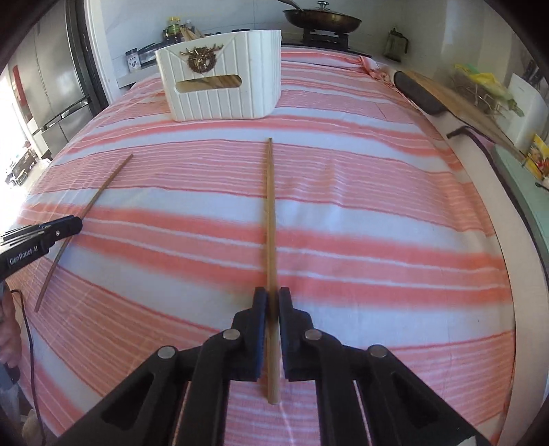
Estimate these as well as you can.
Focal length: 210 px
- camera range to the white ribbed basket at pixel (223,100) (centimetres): 22.8
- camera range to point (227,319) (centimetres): 12.0
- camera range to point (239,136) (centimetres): 22.4
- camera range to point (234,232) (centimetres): 15.4
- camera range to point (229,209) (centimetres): 16.6
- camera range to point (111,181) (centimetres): 19.7
